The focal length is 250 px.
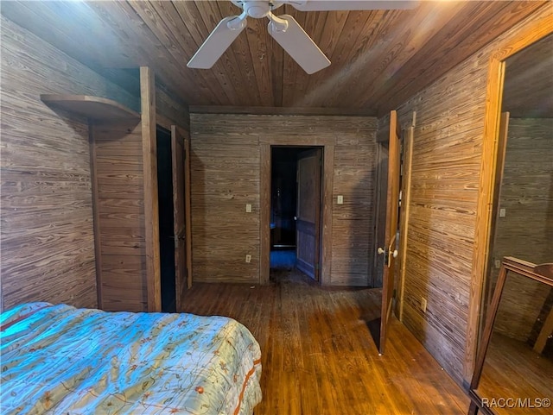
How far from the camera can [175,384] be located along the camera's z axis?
41.6 inches

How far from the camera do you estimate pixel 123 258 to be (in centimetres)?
228

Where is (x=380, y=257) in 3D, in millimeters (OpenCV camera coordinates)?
(1476, 710, 3568)

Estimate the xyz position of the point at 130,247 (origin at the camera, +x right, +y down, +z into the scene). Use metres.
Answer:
(-1.33, 0.36, 2.28)

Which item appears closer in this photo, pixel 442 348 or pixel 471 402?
pixel 471 402

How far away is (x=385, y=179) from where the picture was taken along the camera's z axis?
135 inches

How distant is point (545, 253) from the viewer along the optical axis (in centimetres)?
192

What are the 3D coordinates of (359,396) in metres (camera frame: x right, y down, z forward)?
(0.59, 1.33, 1.77)

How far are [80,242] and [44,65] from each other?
1304 millimetres

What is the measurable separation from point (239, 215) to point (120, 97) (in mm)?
1964

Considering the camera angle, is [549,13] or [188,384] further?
[549,13]

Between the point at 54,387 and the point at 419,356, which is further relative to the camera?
the point at 419,356

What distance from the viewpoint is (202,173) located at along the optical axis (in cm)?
362

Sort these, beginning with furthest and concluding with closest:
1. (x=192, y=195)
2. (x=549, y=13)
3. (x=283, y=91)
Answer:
(x=192, y=195) > (x=283, y=91) > (x=549, y=13)

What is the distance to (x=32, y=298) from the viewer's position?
1.65 m

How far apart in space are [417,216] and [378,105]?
1.61 meters

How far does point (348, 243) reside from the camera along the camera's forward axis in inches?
145

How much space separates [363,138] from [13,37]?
348 cm

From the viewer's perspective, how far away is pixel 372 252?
3.64m

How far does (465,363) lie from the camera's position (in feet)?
5.96

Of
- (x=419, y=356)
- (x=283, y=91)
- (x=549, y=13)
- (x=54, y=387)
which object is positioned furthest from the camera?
(x=283, y=91)

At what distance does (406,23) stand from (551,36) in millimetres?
772

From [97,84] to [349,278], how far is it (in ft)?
12.2
